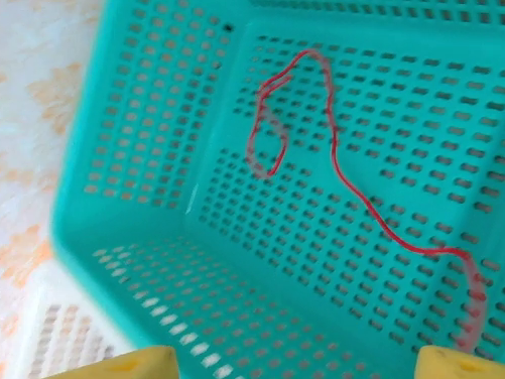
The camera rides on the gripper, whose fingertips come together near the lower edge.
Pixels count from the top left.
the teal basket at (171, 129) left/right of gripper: Left
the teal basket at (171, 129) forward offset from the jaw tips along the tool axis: 0.260 m
